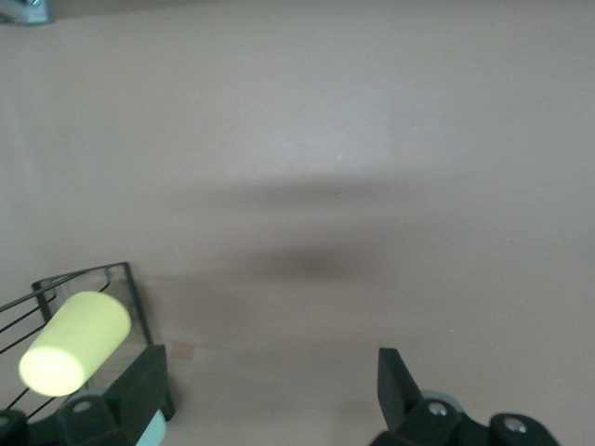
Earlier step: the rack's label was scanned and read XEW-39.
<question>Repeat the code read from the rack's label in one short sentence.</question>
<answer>The label's code was XEW-39.</answer>
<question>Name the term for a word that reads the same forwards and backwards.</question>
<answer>A palindrome</answer>
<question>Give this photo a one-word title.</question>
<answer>Robotics</answer>
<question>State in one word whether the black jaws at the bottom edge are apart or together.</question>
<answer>Apart</answer>
<question>Are my finger tips less than 20cm off from the yellow cup seen at (74, 342)? (yes/no)</question>
<answer>no</answer>
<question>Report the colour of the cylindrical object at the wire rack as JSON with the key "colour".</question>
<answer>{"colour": "yellow"}</answer>
